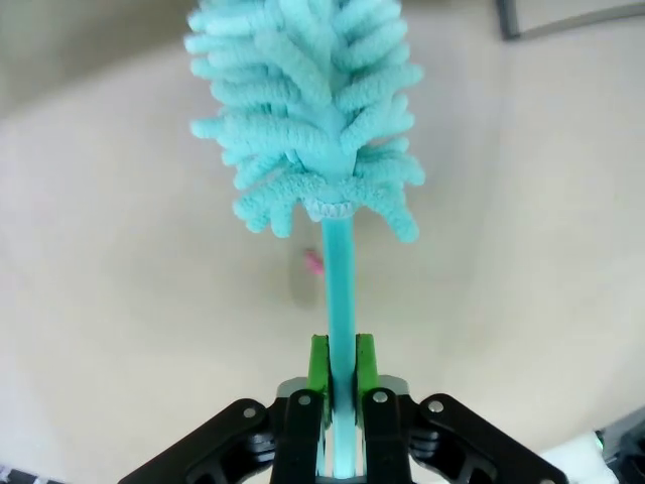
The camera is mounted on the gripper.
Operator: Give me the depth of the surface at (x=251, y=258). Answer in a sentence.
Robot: From where the picture was taken, the surface at (x=251, y=258) is about 208 millimeters away.
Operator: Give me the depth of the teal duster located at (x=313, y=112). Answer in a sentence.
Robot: From where the picture was taken, the teal duster located at (x=313, y=112) is about 110 millimeters away.
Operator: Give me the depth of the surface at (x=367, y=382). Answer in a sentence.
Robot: From where the picture was taken, the surface at (x=367, y=382) is about 114 millimeters away.
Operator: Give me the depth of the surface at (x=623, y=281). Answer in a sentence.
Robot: From where the picture was taken, the surface at (x=623, y=281) is about 223 millimeters away.
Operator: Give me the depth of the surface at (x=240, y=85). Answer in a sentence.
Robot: From where the picture was taken, the surface at (x=240, y=85) is about 111 millimeters away.
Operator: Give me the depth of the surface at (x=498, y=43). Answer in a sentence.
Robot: From where the picture was taken, the surface at (x=498, y=43) is about 161 millimeters away.
